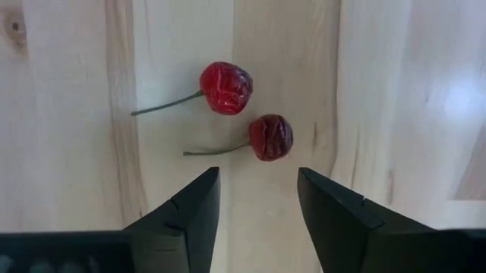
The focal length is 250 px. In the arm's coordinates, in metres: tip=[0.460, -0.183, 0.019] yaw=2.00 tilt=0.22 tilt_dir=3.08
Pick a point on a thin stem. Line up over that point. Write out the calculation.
Thin stem: pixel (135, 113)
Going straight down, the gripper lands at: (258, 164)
Offset right in the image: about -0.059 m
Offset up in the image: about 0.027 m
Image right, in the arm's axes = (cos(yaw), sin(yaw)) = (cos(2.00), sin(2.00)) = (-0.416, 0.909)
Image up, in the arm's axes = (-sin(yaw), cos(yaw)) = (-0.909, -0.416)
Move = offset right * image right + offset up * image up = -0.059 * (-0.416, 0.909) + 0.027 * (-0.909, -0.416) = (0.000, -0.065) m
New position = tip + move = (0.460, -0.183) + (0.000, -0.065) = (0.460, -0.248) m
Distance to move = sqrt(0.000^2 + (-0.065)^2) = 0.065 m
Lined up before moving (within 0.02 m)? 0.065 >= 0.02, so no
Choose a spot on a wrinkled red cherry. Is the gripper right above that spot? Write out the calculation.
Wrinkled red cherry: pixel (225, 80)
Going straight down, the gripper lands at: (258, 164)
Offset right in the image: about -0.018 m
Offset up in the image: about 0.041 m
Image right, in the arm's axes = (cos(yaw), sin(yaw)) = (cos(2.00), sin(2.00)) = (-0.416, 0.909)
Image up, in the arm's axes = (-sin(yaw), cos(yaw)) = (-0.909, -0.416)
Move = offset right * image right + offset up * image up = -0.018 * (-0.416, 0.909) + 0.041 * (-0.909, -0.416) = (-0.030, -0.033) m
New position = tip + move = (0.460, -0.183) + (-0.030, -0.033) = (0.430, -0.216) m
Distance to move = sqrt((-0.030)^2 + (-0.033)^2) = 0.045 m
Lined up (within 0.02 m)? 0.045 >= 0.02, so no
